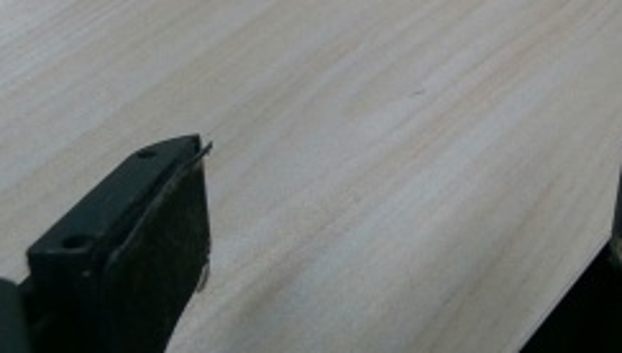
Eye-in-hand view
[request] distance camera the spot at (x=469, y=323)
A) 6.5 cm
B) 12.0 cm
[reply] B)
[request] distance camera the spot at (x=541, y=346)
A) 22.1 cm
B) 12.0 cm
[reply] B)
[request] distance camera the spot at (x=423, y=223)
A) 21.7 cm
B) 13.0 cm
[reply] B)
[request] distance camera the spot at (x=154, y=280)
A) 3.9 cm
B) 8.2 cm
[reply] B)
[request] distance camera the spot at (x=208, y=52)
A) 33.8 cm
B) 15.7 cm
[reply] B)
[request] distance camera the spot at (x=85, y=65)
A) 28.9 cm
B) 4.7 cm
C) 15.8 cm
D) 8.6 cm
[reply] C)
